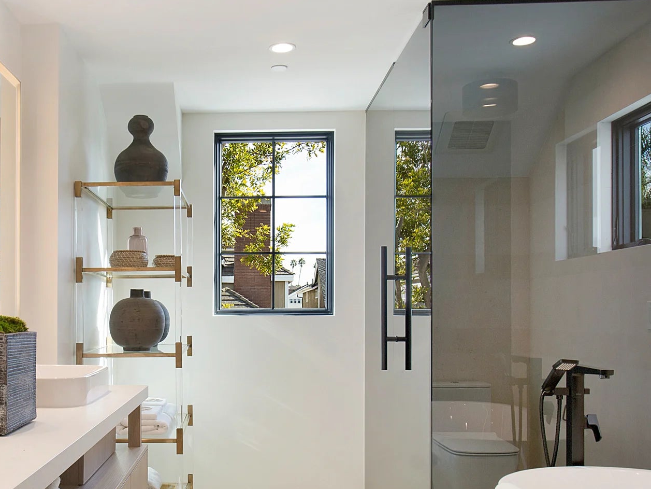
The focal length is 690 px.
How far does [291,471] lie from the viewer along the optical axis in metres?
4.20

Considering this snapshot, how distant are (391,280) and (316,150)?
1.19m

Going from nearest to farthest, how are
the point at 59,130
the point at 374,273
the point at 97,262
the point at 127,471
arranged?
the point at 127,471, the point at 59,130, the point at 97,262, the point at 374,273

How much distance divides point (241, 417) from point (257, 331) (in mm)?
549

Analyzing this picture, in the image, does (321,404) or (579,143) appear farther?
(321,404)

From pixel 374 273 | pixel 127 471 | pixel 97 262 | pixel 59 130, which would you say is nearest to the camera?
pixel 127 471

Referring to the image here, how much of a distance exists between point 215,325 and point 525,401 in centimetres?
200

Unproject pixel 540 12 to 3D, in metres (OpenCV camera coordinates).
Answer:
(0.81, -0.89, 3.02)

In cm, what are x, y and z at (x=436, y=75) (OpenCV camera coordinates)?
(41, -66, 296)

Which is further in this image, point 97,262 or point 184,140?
point 184,140

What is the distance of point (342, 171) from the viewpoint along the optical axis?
14.6 feet

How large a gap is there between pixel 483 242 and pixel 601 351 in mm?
616

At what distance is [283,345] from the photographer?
4.26 metres

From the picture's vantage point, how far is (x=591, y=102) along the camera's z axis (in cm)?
300

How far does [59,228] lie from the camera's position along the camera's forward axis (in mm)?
2763

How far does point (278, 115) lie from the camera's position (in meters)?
4.44

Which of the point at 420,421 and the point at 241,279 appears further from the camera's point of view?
the point at 241,279

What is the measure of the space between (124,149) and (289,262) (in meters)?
1.31

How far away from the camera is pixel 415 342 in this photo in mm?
3243

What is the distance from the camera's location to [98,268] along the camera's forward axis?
3.12m

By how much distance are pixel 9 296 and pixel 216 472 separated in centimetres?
215

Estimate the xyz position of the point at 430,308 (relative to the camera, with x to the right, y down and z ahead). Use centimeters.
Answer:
(41, 28, 297)

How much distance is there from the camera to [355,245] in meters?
4.39
